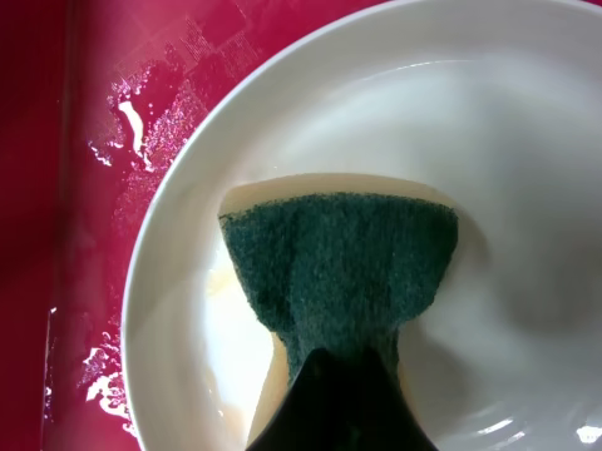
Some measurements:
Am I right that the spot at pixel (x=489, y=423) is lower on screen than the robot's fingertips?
yes
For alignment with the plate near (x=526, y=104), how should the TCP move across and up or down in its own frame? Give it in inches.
right: 2.0 / up: 2.1
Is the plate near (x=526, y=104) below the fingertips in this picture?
no
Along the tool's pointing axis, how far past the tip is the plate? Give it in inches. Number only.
1.9
